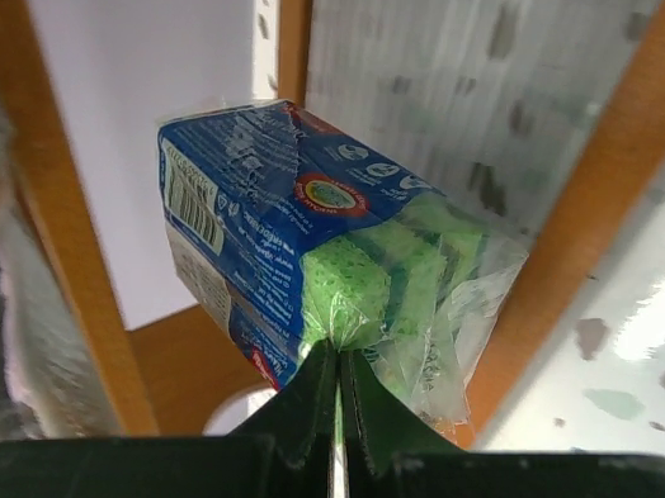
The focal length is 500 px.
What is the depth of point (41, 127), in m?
0.073
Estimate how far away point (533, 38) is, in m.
0.165
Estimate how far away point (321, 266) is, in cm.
13.2
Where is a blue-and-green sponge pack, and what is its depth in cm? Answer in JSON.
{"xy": [306, 240], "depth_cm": 13.8}
